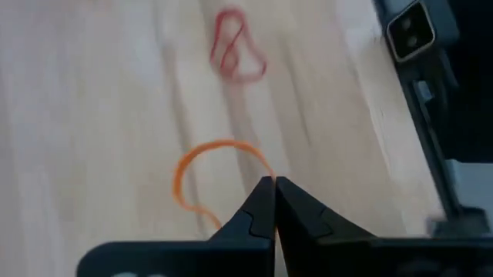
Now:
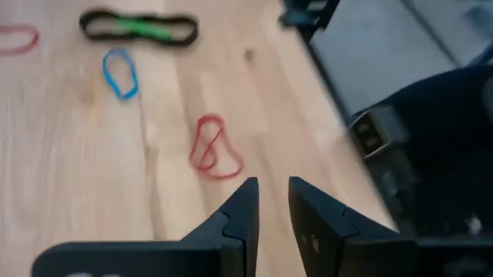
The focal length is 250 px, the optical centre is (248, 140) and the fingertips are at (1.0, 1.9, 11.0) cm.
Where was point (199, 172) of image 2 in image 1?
[221, 74]
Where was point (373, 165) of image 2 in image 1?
[407, 70]
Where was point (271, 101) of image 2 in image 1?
out of view
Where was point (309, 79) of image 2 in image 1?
out of view
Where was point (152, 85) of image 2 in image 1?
out of view
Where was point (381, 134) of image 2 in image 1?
[431, 27]
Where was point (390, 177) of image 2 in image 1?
[426, 83]
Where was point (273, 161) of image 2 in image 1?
[300, 63]
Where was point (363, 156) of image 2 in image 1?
[396, 61]
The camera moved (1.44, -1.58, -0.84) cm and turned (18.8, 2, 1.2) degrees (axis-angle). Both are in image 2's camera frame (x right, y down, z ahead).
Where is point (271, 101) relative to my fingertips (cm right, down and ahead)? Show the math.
Match in image 1: out of view, so can't triangulate
Depth by eye ≈ 30.6 cm
Right of the camera = (x - centre x) * depth / focal length = (271 - 248) * 30.6 / 250 = 2.8 cm
Down from the camera = (y - centre y) * depth / focal length = (101 - 140) * 30.6 / 250 = -4.8 cm
From the fingertips = (right, down, depth) - fingertips = (2.8, -4.8, 30.6) - (1.0, 1.9, 11.0) = (1.8, -6.7, 19.6) cm
Between the fingers? no
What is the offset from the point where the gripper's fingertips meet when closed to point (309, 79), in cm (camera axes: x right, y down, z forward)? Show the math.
Match in image 1: out of view, so can't triangulate
Depth by eye ≈ 33.1 cm
Right of the camera = (x - centre x) * depth / focal length = (309 - 248) * 33.1 / 250 = 8.1 cm
Down from the camera = (y - centre y) * depth / focal length = (79 - 140) * 33.1 / 250 = -8.1 cm
From the fingertips = (right, down, depth) - fingertips = (8.1, -8.1, 33.1) - (1.0, 1.9, 11.0) = (7.1, -10.0, 22.1) cm
Between the fingers? no
